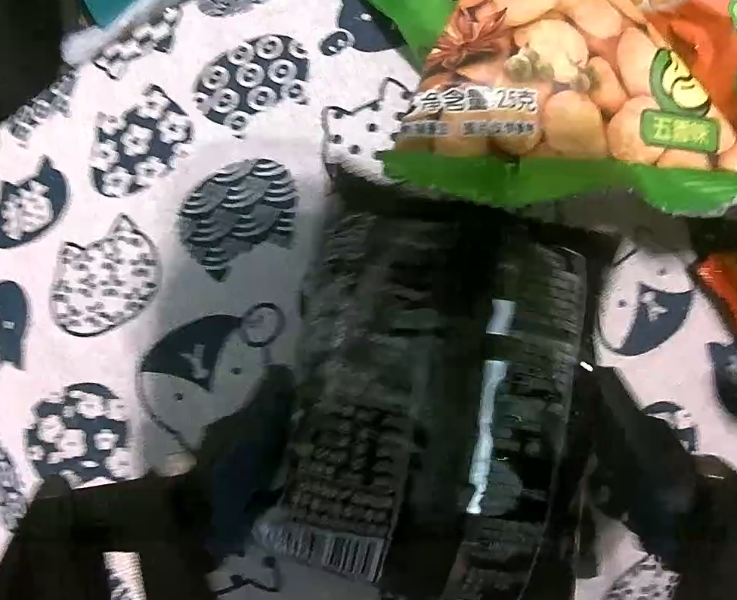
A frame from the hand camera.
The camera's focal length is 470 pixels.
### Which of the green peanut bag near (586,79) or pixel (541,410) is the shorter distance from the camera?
green peanut bag near (586,79)

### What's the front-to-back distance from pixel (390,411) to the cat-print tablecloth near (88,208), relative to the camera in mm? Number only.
42

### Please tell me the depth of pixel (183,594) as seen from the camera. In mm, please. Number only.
52

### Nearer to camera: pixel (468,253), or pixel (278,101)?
pixel (468,253)

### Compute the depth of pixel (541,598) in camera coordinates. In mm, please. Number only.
88

